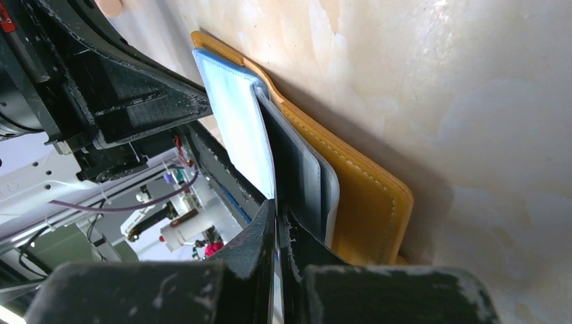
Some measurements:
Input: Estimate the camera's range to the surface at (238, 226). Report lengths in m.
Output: 0.421 m
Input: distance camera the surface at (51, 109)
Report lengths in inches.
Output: 7.2 in
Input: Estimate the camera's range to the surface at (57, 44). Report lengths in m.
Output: 0.178 m
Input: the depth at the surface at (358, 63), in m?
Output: 0.079 m
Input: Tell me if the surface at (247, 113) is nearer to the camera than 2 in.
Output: no
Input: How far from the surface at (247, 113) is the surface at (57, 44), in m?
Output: 0.134 m
